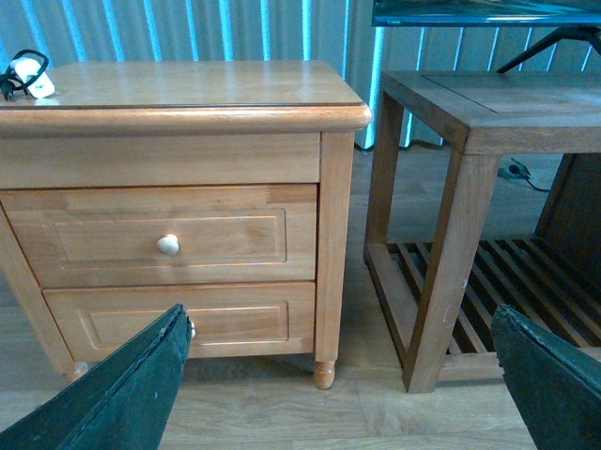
What is the direct line distance between the point at column 265, row 427 and the side table at column 488, row 104?
Answer:
0.59 m or so.
Depth-wise, how much farther is the point at column 553, row 243 than the point at column 256, row 120?
Answer:
Estimated 0.56 m.
Judging by depth only, is the point at column 529, row 296 nearer to the viewer than the side table at column 488, row 104? Yes or no?
Answer:
no
How far is the point at column 389, row 277 from me, looking through this camera?
Answer:
Looks like 0.84 m.
Depth reading at the point at column 290, row 201?
Answer:
I'd estimate 0.45 m.
